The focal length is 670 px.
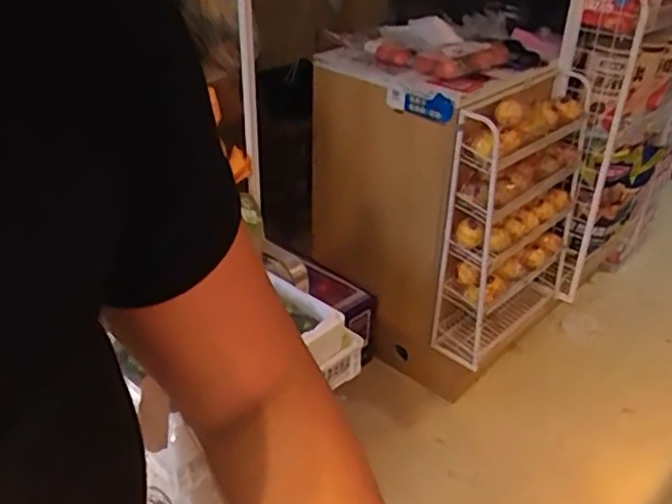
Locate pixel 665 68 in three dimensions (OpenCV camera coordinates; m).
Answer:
(0.947, -0.528, 1.929)

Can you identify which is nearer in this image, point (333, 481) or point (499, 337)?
point (333, 481)

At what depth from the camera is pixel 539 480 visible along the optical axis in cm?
171.1

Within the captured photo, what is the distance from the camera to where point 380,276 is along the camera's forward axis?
1.840 meters

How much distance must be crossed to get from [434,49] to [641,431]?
1.120m

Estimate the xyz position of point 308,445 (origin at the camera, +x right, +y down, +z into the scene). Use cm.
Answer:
(-1.4, 9.7, 33.7)

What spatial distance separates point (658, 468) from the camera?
1661 millimetres

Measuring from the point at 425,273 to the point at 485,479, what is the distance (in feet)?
1.740

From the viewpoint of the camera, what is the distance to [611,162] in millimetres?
1771

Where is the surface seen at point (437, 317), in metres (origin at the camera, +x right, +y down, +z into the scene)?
(0.262, 0.167, 1.726)

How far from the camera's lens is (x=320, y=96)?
1806 millimetres

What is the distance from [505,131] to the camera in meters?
1.508

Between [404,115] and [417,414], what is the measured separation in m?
0.781

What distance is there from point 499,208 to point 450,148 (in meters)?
0.204

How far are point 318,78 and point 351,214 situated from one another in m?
0.377

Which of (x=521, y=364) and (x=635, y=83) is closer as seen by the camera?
(x=635, y=83)

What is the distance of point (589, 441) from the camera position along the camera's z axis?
1822 millimetres

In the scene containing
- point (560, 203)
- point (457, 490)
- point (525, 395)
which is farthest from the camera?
point (525, 395)

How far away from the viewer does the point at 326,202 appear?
1903mm

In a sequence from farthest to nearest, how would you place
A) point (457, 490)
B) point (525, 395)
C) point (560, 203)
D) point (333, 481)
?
point (525, 395) > point (560, 203) > point (457, 490) > point (333, 481)

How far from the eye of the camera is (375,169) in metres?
1.708

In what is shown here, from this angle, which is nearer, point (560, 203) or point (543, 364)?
point (560, 203)

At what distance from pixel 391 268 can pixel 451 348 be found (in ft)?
0.855
